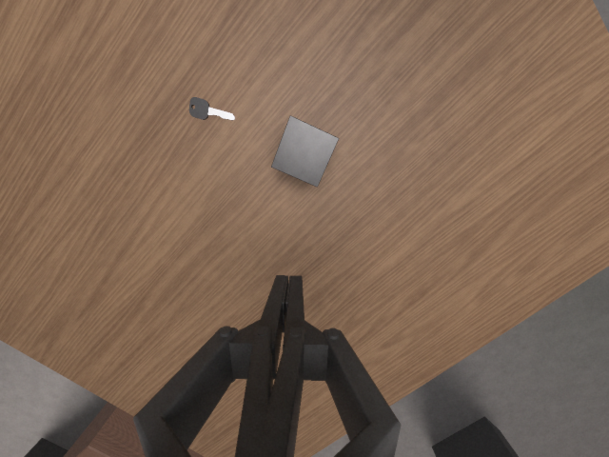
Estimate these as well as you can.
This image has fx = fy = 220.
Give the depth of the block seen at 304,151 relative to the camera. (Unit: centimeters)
19.9

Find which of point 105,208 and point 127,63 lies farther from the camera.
point 105,208

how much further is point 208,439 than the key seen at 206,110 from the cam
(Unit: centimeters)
15.5

